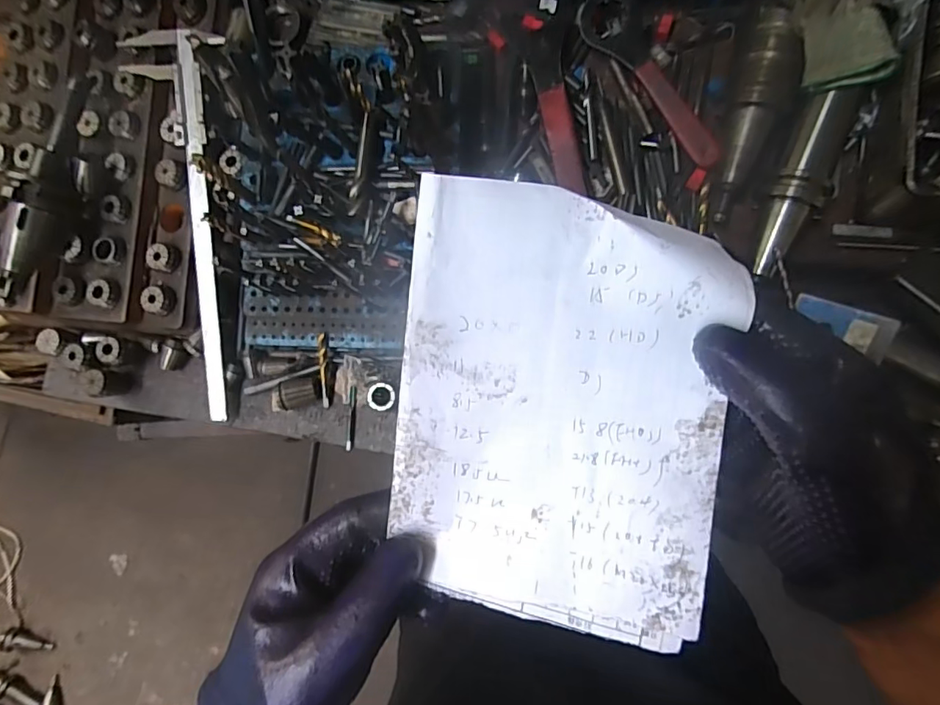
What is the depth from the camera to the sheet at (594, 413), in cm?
22.8
